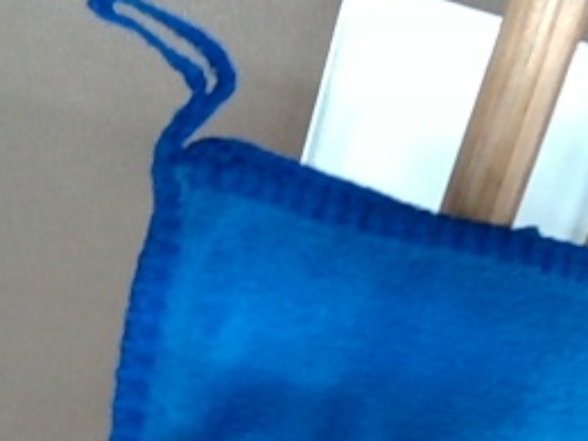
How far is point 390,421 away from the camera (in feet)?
0.463

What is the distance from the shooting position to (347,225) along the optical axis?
0.452ft

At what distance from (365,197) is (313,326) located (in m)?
0.022

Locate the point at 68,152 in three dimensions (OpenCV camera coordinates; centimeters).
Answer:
(-7.6, -2.2, 30.9)

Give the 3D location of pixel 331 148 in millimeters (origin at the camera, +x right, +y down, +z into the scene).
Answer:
(13, -24, 299)

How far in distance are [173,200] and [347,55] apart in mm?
174

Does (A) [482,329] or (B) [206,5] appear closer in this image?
(A) [482,329]

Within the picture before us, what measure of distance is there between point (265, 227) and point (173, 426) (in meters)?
0.033

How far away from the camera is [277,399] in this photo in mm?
136

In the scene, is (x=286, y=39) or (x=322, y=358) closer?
(x=322, y=358)

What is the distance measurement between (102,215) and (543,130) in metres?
0.185

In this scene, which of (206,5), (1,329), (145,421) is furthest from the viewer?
(1,329)

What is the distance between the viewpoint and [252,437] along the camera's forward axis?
135 millimetres

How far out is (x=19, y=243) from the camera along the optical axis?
315mm

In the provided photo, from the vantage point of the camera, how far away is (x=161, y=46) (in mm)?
302

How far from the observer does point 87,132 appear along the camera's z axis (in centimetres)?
30.8

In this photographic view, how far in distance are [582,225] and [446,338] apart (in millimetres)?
179

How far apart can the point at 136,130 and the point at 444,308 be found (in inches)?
7.38

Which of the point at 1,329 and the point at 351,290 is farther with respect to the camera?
the point at 1,329

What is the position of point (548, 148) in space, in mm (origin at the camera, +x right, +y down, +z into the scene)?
(88, -25, 300)

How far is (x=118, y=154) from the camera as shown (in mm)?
309

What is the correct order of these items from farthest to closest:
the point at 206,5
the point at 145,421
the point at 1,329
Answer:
the point at 1,329 → the point at 206,5 → the point at 145,421

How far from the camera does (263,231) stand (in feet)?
0.441
